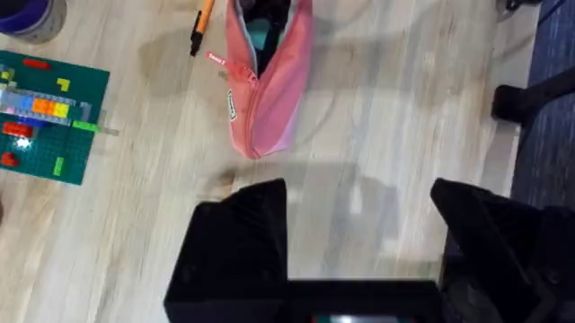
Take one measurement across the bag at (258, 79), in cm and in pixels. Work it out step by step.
True size ≈ 9.2 cm
Edge pixels: (228, 79), (306, 79)
Size in the image = 306 − 228 = 78 px
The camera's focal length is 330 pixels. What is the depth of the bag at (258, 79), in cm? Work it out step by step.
Depth = focal length × true size ÷ size in the image = 330 × 9.2 ÷ 78 = 38.9 cm
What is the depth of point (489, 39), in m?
0.45
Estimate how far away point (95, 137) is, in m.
0.44
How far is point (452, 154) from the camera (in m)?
0.43
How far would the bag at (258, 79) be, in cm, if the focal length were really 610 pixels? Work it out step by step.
Depth = focal length × true size ÷ size in the image = 610 × 9.2 ÷ 78 = 71.9 cm
